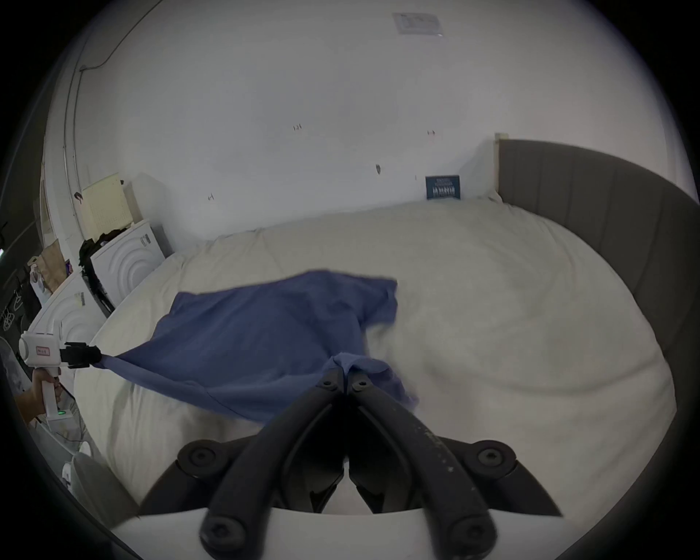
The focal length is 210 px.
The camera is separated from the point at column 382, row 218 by 28.8 in.
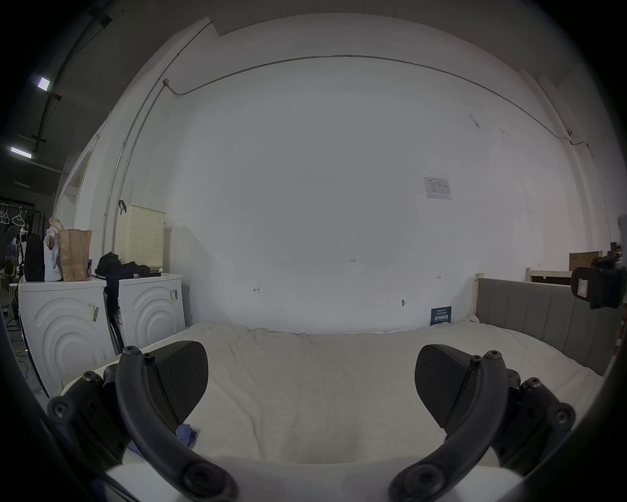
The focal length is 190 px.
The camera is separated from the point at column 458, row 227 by 42.6 in.
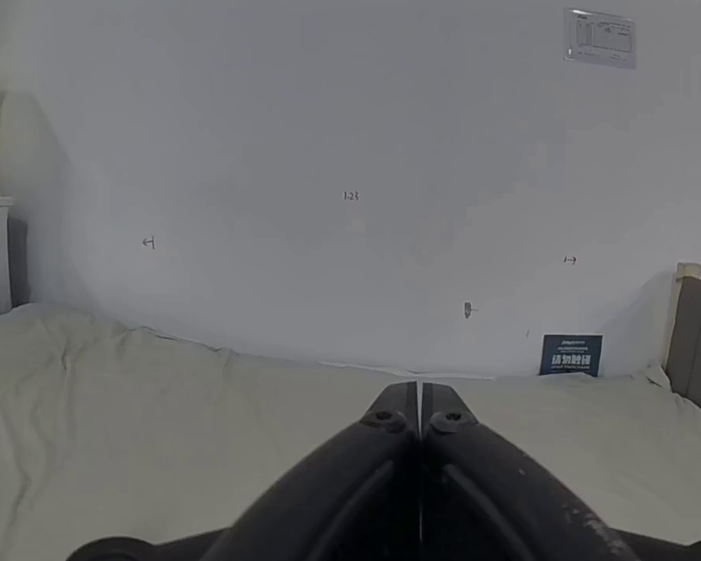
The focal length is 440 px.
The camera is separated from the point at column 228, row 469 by 27.7 in.
